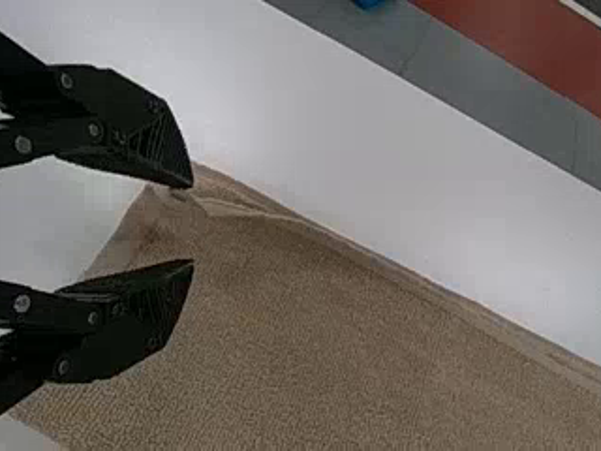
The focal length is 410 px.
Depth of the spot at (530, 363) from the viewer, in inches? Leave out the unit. 10.7
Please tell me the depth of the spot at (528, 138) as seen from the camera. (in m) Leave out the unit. 1.668
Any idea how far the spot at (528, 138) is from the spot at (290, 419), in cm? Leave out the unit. 182.0
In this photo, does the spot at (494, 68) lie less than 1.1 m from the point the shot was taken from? no
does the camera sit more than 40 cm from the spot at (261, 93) no
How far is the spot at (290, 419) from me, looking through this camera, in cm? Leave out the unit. 21.7
